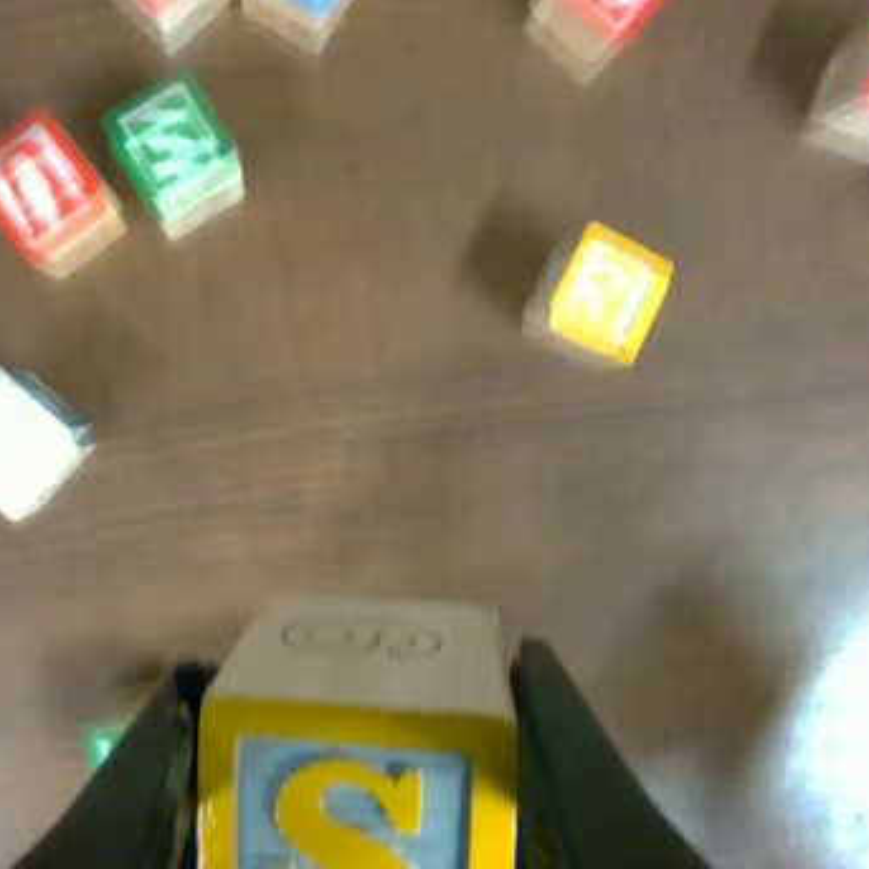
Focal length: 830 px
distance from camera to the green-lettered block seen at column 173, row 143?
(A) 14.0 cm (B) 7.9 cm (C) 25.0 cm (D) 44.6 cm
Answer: C
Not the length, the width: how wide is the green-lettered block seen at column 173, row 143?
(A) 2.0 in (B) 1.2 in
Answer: B
